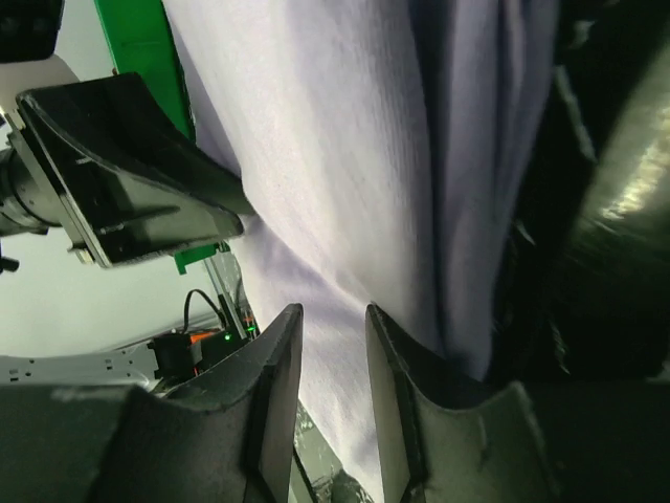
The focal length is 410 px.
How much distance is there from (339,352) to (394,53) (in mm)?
127

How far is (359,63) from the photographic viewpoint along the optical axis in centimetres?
10.0

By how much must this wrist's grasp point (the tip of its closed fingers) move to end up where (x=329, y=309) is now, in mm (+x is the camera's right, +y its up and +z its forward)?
(-3, -5, 38)

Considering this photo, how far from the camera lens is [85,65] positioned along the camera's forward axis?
62.1cm

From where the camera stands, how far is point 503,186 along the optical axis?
0.09 meters

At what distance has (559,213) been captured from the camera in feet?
0.26

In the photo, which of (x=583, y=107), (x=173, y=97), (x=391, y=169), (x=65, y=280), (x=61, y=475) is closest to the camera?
(x=61, y=475)

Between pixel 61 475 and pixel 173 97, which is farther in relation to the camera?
pixel 173 97

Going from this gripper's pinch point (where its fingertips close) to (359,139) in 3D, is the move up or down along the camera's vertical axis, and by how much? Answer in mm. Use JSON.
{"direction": "up", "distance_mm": 51}

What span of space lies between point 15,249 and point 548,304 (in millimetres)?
924

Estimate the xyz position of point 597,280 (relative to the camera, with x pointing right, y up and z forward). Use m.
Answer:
(0.048, -0.004, 0.075)

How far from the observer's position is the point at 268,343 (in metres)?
0.10

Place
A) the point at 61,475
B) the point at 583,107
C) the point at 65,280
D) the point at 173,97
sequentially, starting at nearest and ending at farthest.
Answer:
1. the point at 61,475
2. the point at 583,107
3. the point at 173,97
4. the point at 65,280

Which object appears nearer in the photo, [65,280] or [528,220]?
[528,220]

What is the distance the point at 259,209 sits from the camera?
8.24 inches

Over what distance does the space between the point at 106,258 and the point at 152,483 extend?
0.23m

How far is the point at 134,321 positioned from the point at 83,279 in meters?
0.16

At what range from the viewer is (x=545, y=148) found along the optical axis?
0.08 metres

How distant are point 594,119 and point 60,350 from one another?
1.08m

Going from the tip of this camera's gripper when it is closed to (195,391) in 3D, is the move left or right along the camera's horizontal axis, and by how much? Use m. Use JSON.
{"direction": "left", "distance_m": 0.022}

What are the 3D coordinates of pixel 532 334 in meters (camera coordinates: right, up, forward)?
(0.044, -0.018, 0.094)

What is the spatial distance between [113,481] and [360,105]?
9.7 centimetres

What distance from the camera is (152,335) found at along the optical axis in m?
1.00

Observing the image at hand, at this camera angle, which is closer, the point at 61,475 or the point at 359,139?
the point at 61,475

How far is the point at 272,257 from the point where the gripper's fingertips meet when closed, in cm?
8.7

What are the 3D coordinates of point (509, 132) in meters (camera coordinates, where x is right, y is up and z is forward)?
(0.034, 0.025, 0.082)

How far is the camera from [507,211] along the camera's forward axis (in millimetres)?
89
